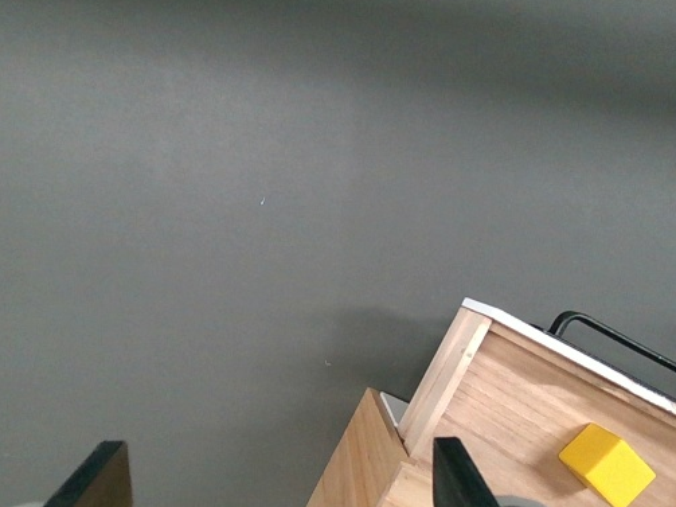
Operator: I'd like the distance from the camera to the block near (606, 464).
Robot: 18.8 in
Operator: For pixel (35, 293) and the drawer near (514, 393), whose distance to the camera is larger?
Robot: Pixel (35, 293)
Operator: Along the viewing direction, how far away is pixel (374, 144)?
Robot: 23.7 in
Operator: Please report the distance between the lens and pixel (546, 85).
Robot: 24.1 in
Operator: How far away from the viewer does pixel (238, 328) sit?
Robot: 23.8 in
Operator: What's the distance from my viewpoint to pixel (45, 377)?
Robot: 23.3 in
Operator: Distance of pixel (256, 240) from the lens?
Robot: 23.6 in
Operator: Depth to pixel (354, 258), please.
Robot: 24.0 in
